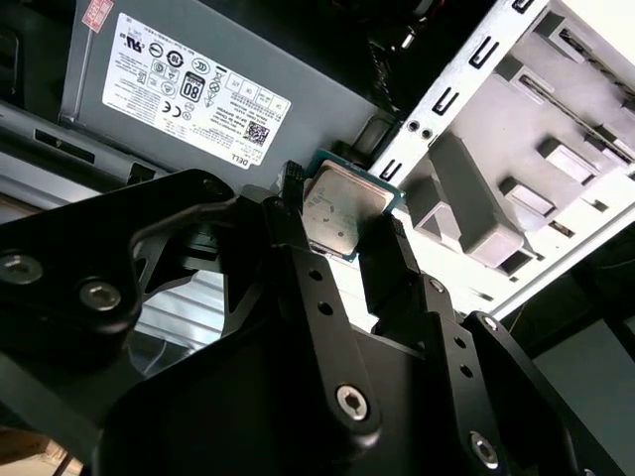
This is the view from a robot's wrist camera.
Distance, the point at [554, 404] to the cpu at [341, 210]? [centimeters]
Around 9.0 cm.
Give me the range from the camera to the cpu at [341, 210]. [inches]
Around 5.9 in.
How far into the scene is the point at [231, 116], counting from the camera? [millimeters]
Around 183 mm.
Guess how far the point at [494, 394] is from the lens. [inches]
Around 3.9 in.
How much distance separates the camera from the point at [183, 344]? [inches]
Around 22.8 in.
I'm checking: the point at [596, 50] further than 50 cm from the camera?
No.
